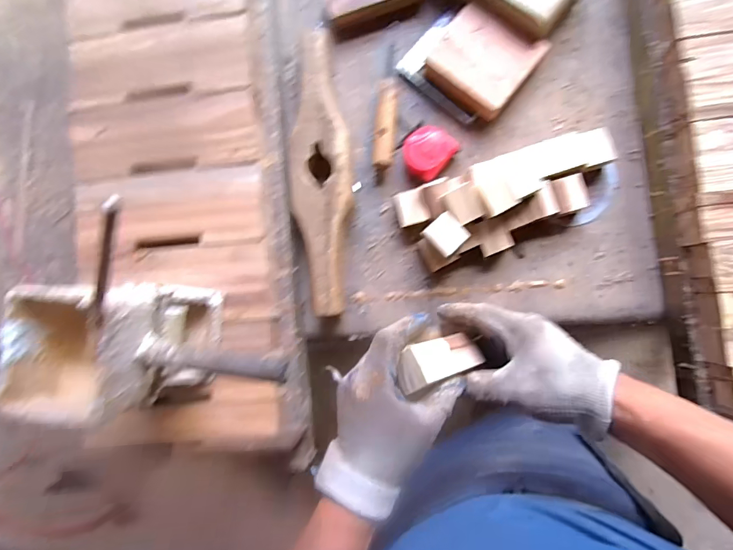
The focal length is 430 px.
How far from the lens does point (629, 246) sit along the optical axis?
57.9 cm

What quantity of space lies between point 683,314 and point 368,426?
1.436ft

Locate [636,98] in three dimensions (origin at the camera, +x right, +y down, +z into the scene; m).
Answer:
(0.370, -0.242, 0.576)

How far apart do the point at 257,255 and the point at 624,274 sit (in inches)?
19.25

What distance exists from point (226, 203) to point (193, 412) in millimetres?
264

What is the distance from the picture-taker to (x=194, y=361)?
0.393m

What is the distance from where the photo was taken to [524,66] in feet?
1.847

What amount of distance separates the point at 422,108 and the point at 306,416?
0.463 metres

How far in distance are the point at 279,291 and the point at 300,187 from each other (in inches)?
5.70

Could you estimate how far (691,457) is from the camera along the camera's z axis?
1.025 ft

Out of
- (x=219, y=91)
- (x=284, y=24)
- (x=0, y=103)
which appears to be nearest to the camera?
(x=219, y=91)

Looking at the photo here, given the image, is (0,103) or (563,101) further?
(0,103)

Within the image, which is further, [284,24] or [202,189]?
[284,24]

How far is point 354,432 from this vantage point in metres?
0.367

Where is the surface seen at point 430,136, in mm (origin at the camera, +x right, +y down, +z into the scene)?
(87, -189, 578)

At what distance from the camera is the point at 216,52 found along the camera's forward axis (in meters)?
0.549

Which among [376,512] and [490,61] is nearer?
[376,512]

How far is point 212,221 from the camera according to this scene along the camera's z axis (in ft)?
1.801

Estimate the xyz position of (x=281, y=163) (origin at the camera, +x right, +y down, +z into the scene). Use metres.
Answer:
(-0.118, -0.154, 0.592)

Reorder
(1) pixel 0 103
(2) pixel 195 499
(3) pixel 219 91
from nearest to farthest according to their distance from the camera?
(3) pixel 219 91 < (1) pixel 0 103 < (2) pixel 195 499

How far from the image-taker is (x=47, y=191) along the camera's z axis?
0.676m

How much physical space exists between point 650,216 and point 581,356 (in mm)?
331

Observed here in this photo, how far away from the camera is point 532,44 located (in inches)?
22.56
